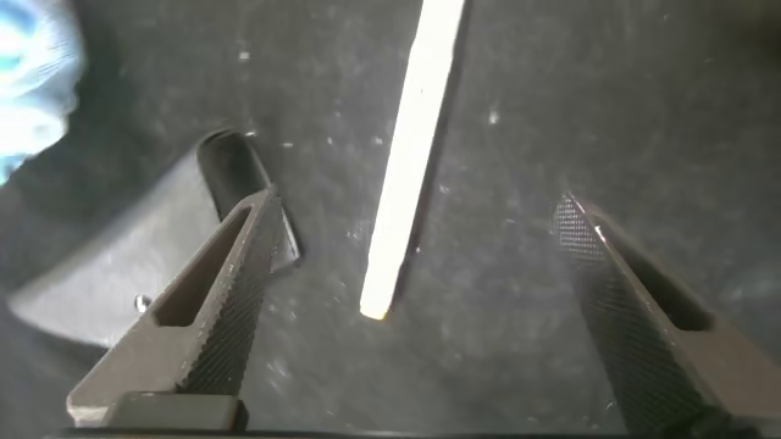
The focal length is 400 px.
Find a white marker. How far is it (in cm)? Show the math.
Position in the image: (430, 62)
Endpoints: (391, 153), (426, 161)
Size in pixels = √((426 - 391)² + (161 - 153)²) = 36 px
Actual size ≈ 1.5 cm
Distance from the camera = focal length · actual size / size in pixels = 400 · 1.5 / 36 = 16.7 cm
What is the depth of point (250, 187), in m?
0.19
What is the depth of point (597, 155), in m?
0.16
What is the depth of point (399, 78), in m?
0.17
